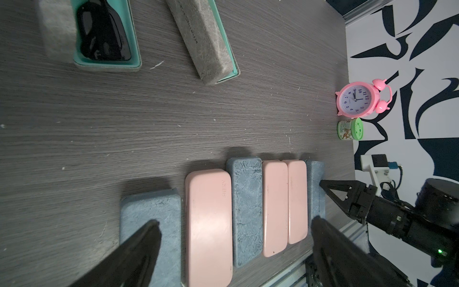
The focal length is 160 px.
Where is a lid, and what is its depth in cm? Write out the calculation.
Location: (356, 124)
Opposite edges: (357, 118), (357, 140)
Apparent span = 140 − 118 = 22 px
Physical span ≈ 6.6 cm
Depth = focal length × physical span ÷ apparent span = 160 × 6.6 ÷ 22 = 48.0 cm
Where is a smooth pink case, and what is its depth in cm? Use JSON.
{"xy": [208, 184], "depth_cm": 22.7}
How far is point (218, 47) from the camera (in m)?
0.200
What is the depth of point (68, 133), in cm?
17.6
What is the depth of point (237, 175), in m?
0.258
